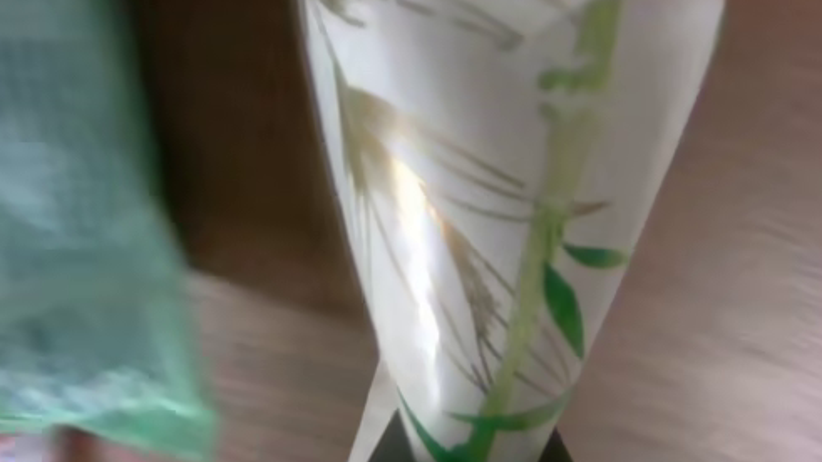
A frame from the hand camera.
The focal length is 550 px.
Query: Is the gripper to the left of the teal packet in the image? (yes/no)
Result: No
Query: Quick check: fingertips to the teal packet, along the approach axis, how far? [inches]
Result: Roughly 0.4 in
